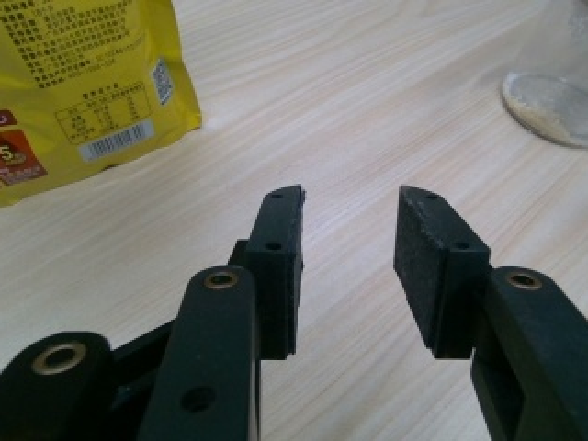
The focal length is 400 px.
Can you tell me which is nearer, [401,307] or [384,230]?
[401,307]

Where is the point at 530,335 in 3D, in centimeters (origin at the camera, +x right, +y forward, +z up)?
(3.6, 5.8, -1.8)

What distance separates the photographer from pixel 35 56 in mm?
144

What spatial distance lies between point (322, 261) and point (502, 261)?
88 millimetres

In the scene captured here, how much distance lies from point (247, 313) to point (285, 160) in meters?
0.16

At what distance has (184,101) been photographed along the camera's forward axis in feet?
0.69

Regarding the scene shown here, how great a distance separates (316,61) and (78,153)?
160mm

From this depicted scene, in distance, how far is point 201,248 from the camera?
18.4 cm

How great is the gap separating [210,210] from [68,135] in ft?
0.22

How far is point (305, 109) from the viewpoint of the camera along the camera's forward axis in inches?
9.50

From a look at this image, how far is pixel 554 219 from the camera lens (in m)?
0.20

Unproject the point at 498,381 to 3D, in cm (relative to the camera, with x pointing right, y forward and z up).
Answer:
(3.8, 7.0, -3.0)

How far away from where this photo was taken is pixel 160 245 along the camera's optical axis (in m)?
0.18

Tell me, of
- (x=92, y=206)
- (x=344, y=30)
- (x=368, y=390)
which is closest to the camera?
(x=368, y=390)

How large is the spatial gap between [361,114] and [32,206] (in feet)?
0.58

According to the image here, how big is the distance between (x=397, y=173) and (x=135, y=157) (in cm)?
13.8

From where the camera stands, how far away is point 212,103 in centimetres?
24.0

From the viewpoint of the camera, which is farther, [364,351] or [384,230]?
[384,230]

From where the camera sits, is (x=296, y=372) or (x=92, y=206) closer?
(x=296, y=372)

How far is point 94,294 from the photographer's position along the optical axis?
170 mm

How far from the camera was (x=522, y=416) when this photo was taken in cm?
5.7

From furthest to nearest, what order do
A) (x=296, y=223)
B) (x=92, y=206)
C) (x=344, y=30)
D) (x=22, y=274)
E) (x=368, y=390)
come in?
(x=344, y=30) > (x=92, y=206) > (x=22, y=274) > (x=368, y=390) > (x=296, y=223)

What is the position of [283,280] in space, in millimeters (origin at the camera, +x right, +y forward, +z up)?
(-2, 80, -12)
